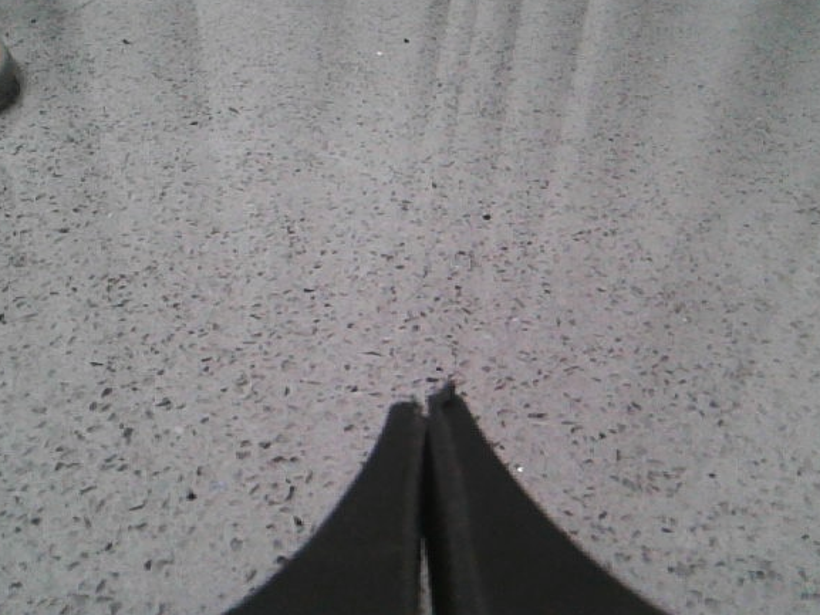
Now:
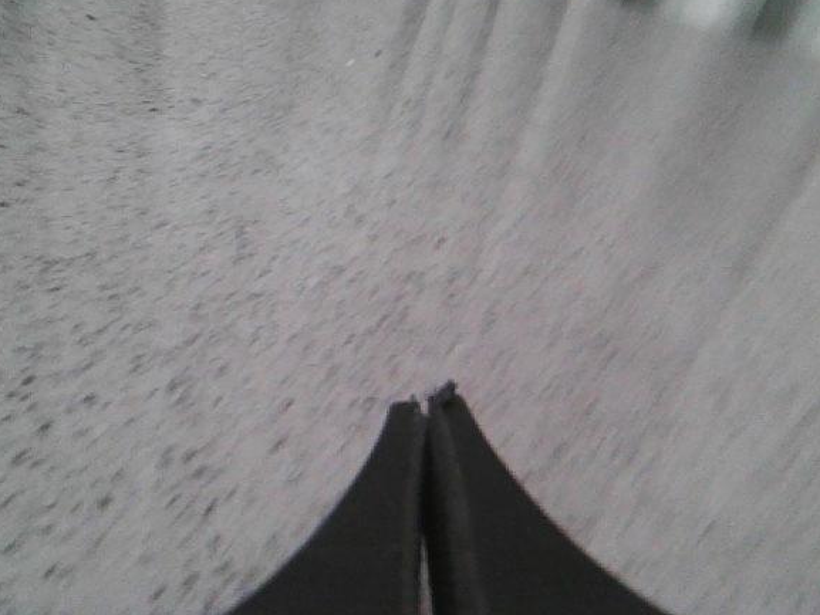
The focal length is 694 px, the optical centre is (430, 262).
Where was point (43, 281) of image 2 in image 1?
[110, 298]
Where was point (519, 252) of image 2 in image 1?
[569, 218]
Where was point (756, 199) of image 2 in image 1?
[816, 135]
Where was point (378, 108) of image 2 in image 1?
[412, 93]
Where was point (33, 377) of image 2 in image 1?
[111, 388]
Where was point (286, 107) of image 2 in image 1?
[321, 104]
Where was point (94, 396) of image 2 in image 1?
[170, 400]
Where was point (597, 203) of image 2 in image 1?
[646, 160]
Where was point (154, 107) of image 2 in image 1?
[194, 121]
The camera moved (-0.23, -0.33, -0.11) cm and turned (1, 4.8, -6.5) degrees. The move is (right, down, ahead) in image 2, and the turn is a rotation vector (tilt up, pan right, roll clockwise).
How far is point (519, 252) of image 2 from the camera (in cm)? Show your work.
In image 1: (569, 218)
Lens distortion: small
With the camera's turn undone = (569, 218) rotated by (-1, -4.8, 6.5) degrees = (513, 243)
Disparity in y = 243 - 252 = -9 px, too small to triangulate
Depth by eye ≈ 25.6 cm
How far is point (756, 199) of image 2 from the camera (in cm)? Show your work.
In image 1: (816, 135)
Lens distortion: small
With the camera's turn undone = (816, 135) rotated by (-1, -4.8, 6.5) degrees = (753, 192)
Disparity in y = 192 - 199 = -7 px, too small to triangulate
Depth by eye ≈ 33.5 cm
